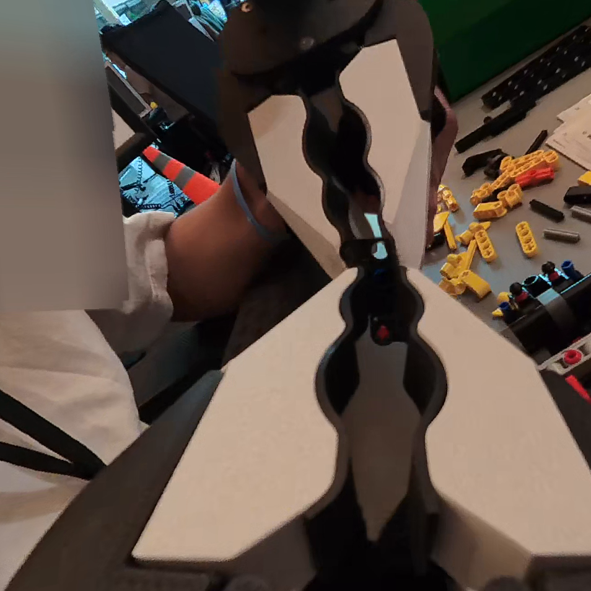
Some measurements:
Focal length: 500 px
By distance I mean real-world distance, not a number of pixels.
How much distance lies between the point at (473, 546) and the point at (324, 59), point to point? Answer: ~194 mm.
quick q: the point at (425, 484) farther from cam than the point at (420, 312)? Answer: No.
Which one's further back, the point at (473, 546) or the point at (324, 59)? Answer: The point at (324, 59).
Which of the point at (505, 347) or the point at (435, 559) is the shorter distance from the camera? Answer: The point at (435, 559).
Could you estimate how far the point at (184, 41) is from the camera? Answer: ~1547 mm.
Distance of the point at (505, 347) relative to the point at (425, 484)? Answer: ~39 mm.
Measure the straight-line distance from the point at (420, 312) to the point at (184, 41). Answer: ~1638 mm.
